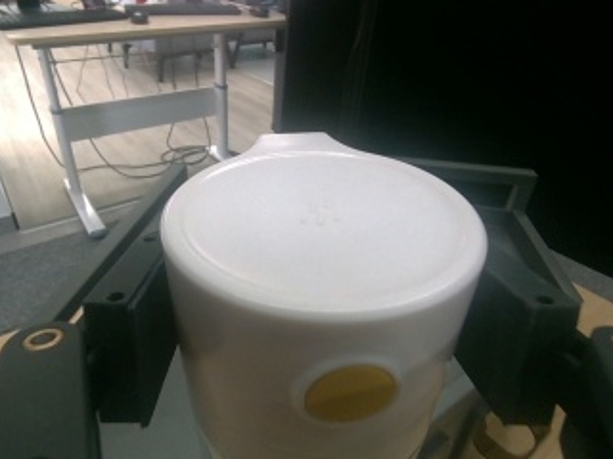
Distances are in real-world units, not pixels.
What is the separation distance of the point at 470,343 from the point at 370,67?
1.289 meters

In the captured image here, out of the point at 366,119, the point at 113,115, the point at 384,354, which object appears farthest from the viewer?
the point at 113,115

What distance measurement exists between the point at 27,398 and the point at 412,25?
1.234m

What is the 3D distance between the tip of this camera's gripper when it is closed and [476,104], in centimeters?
103.1

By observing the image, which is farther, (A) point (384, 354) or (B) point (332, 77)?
(B) point (332, 77)

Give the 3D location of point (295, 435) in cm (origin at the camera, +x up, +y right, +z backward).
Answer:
(-3.5, -0.2, -7.0)

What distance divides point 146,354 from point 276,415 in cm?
2.5

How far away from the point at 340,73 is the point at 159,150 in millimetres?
1453

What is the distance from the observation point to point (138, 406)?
0.071 metres

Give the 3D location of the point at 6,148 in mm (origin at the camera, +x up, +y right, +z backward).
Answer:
(468, -1718, -2243)

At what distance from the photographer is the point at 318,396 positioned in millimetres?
64

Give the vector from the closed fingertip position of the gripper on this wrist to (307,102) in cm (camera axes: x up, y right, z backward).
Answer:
(43.3, 0.0, -128.0)

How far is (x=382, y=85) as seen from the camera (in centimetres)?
124.0

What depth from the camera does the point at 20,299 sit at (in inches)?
52.90

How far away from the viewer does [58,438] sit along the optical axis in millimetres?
47

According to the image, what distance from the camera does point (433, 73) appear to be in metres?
1.095

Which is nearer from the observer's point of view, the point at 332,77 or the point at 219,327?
the point at 219,327

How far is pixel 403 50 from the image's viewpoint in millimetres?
1154

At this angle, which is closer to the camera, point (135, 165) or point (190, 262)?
point (190, 262)

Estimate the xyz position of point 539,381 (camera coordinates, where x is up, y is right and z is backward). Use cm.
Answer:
(-2.6, 4.0, -7.4)

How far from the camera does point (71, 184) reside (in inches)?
74.04

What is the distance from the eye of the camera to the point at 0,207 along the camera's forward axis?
1674 mm

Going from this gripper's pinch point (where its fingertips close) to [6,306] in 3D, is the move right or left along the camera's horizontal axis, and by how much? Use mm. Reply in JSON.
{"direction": "left", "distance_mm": 1004}

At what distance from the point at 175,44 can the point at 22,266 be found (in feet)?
8.344

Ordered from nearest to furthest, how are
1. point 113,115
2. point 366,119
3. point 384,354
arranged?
point 384,354 < point 366,119 < point 113,115

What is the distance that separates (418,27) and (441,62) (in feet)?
0.386

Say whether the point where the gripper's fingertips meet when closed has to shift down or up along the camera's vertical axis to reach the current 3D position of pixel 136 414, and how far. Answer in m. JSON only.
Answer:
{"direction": "down", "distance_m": 0.025}
